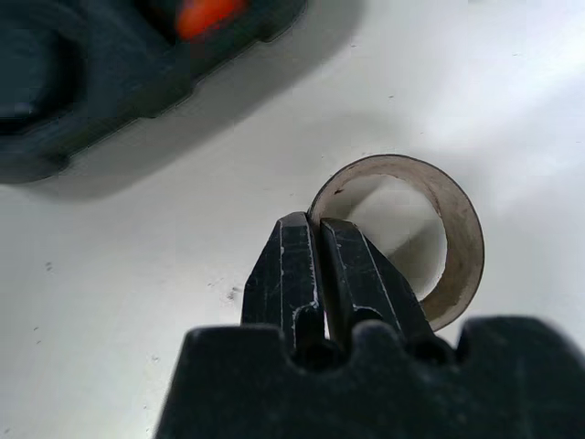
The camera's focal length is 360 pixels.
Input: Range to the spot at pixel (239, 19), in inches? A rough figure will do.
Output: Maybe 4 inches.
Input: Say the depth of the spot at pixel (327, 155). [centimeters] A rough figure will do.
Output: Somewhere near 11 centimeters.
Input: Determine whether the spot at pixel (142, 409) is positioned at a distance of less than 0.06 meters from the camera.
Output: no
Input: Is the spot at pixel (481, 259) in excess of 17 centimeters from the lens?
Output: no
